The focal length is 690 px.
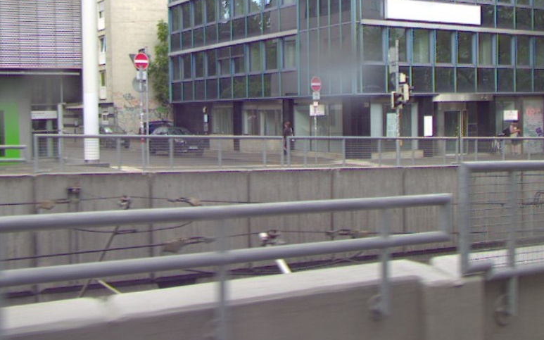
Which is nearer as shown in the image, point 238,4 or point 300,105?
point 300,105

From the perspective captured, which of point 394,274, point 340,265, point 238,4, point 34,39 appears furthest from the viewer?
point 238,4

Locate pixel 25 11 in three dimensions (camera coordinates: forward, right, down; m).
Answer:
(22.02, -8.14, -5.01)

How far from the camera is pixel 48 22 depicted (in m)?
22.4

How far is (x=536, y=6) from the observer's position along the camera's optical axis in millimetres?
38342

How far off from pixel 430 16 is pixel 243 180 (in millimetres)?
22973

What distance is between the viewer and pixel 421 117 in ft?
111

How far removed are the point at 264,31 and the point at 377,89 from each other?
23.8 ft

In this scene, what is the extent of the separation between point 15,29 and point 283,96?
16060 mm

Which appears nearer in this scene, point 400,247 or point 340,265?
point 340,265

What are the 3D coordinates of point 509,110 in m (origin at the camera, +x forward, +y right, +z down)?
(37.70, 12.36, -3.04)

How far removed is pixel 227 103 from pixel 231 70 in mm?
2451

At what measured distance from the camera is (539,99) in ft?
130

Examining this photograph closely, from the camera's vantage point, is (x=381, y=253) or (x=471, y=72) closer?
(x=381, y=253)

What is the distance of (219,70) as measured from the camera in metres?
39.8

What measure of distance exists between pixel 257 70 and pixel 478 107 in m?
11.5

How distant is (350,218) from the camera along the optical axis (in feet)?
47.3

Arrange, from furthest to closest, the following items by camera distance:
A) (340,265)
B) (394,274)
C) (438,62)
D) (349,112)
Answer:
(438,62) > (349,112) > (394,274) > (340,265)

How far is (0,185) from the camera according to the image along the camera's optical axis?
10225mm

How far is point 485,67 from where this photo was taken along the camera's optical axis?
36.0 meters

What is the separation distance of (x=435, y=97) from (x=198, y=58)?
1766 centimetres

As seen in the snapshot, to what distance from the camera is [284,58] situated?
1388 inches

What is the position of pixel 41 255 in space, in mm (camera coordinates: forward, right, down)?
(10675, -3639, 1286)
